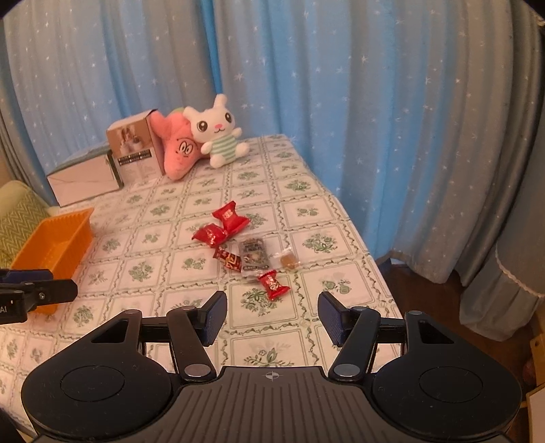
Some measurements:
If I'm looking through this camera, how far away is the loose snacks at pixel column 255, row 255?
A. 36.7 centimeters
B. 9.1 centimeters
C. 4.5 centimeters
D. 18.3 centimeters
A
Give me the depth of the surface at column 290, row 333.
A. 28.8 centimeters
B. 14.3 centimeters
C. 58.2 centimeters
A
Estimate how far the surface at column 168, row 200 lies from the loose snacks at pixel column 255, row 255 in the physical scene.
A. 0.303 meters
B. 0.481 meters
A
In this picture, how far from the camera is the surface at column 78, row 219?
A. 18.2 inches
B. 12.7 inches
A
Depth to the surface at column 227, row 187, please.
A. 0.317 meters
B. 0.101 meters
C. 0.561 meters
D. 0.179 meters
C
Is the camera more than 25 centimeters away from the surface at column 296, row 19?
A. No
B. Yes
B
